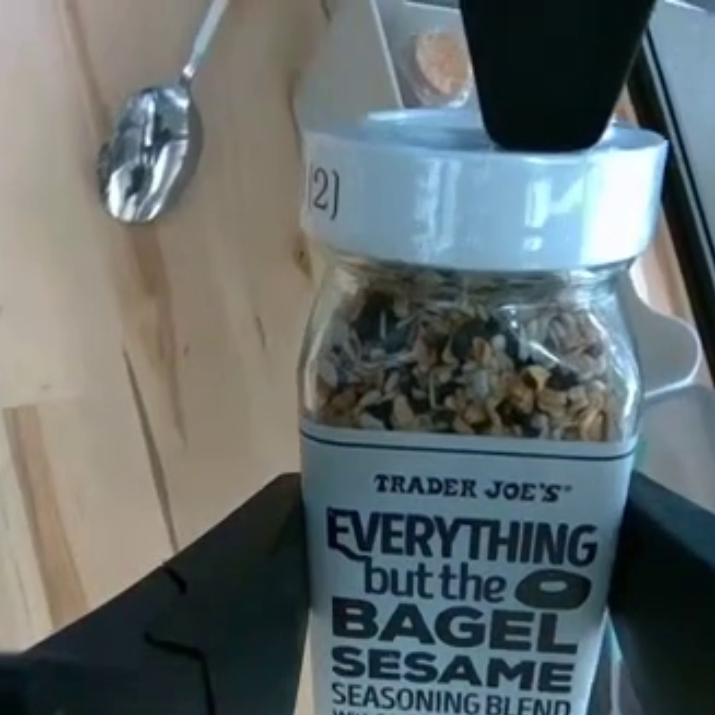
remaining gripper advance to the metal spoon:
19.4 cm
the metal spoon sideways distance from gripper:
10.7 cm left
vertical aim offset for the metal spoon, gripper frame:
4.5 cm up
